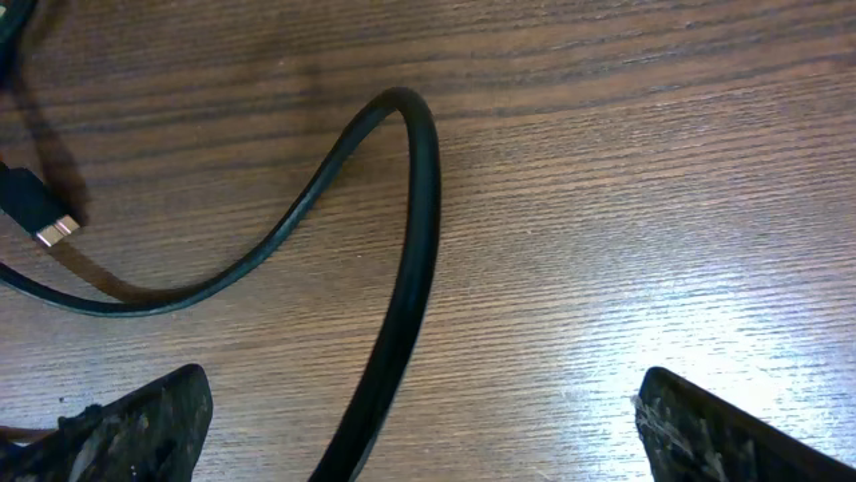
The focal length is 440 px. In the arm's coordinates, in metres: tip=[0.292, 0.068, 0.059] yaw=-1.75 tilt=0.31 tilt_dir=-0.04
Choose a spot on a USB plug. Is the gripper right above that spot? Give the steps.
USB plug: pixel (31, 205)
Where the gripper would land: (433, 309)
Gap right in the picture ≈ -0.149 m
Gap up in the picture ≈ 0.039 m
Picture right, in the arm's axes = (cos(yaw), sin(yaw)) = (cos(-1.75), sin(-1.75)) = (-0.178, -0.984)
Picture up, in the arm's axes = (-sin(yaw), cos(yaw)) = (0.984, -0.178)
Move = gap right × picture right + gap up × picture up = -0.149 × (-0.178, -0.984) + 0.039 × (0.984, -0.178) = (0.065, 0.140) m
Goal = tip + move = (0.292, 0.068) + (0.065, 0.140) = (0.357, 0.208) m
Distance to move = √(0.065² + 0.140²) = 0.154 m
Lined up (within 0.02 m)? 0.154 ≥ 0.02, so no
